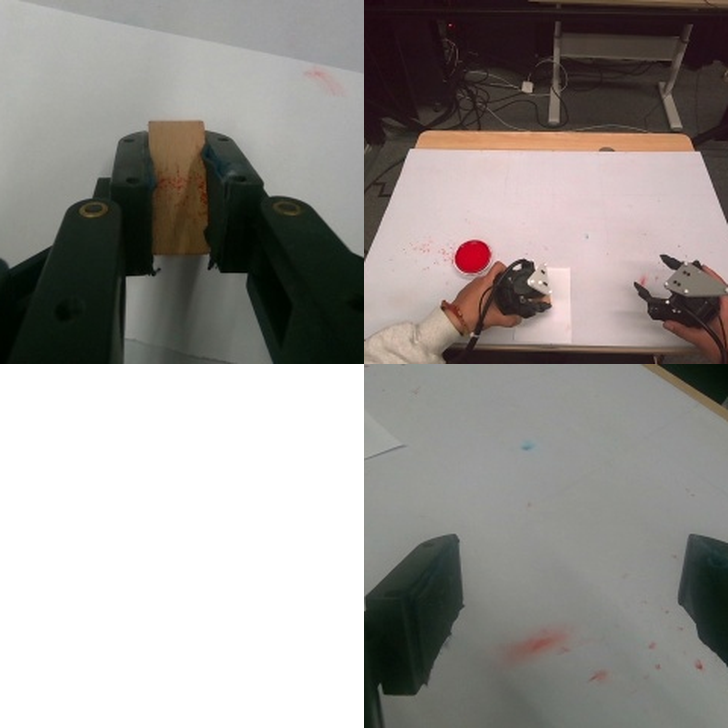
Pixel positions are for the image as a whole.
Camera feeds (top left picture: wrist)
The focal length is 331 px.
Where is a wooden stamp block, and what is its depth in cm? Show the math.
Position in the image: (178, 187)
Edges: (177, 122), (180, 254)
Apparent span = sqrt((180 - 177)^2 + (254 - 122)^2) = 132 px
Actual span ≈ 3.9 cm
Distance from the camera = focal length * actual span / apparent span = 331 * 3.9 / 132 = 9.8 cm
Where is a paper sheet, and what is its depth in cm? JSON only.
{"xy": [63, 114], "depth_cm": 11.3}
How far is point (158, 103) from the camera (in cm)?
11.3
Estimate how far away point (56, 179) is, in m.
0.109
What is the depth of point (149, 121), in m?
0.102
